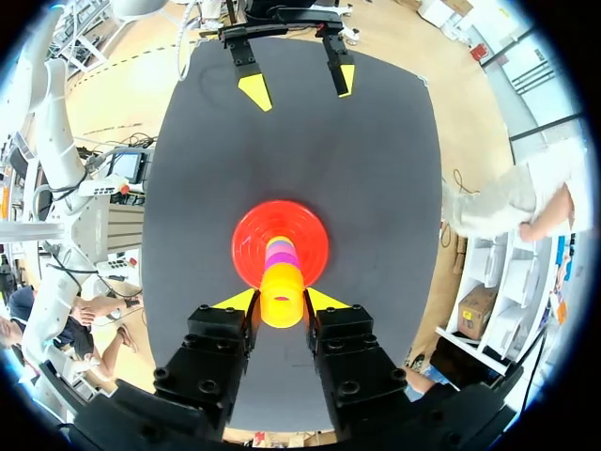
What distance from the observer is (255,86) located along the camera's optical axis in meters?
0.15

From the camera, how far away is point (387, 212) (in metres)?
0.37

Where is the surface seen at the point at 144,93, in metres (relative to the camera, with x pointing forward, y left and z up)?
(1.005, 1.130, 0.987)

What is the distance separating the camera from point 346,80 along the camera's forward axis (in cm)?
16.5

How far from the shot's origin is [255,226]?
13.13 inches

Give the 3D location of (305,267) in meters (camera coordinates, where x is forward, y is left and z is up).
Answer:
(0.339, -0.030, -0.084)

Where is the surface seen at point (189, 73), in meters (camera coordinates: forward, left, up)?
(0.346, 0.245, 0.360)

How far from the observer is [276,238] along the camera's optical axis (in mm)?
318

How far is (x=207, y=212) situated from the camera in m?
0.35

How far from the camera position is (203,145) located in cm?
35.1

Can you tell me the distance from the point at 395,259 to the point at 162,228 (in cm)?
49.0

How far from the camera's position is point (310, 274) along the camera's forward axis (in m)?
0.34

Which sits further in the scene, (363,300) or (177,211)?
(363,300)

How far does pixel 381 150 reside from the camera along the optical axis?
372 mm

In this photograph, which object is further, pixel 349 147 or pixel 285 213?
pixel 349 147

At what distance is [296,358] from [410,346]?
31.8 centimetres

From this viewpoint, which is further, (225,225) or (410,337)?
(410,337)

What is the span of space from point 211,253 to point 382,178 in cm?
37.1

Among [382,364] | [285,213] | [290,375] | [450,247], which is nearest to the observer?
[382,364]

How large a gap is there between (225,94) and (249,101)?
59 mm

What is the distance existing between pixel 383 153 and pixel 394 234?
173 millimetres

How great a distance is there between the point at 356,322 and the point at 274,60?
0.51m

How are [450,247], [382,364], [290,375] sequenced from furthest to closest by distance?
[450,247] > [290,375] > [382,364]
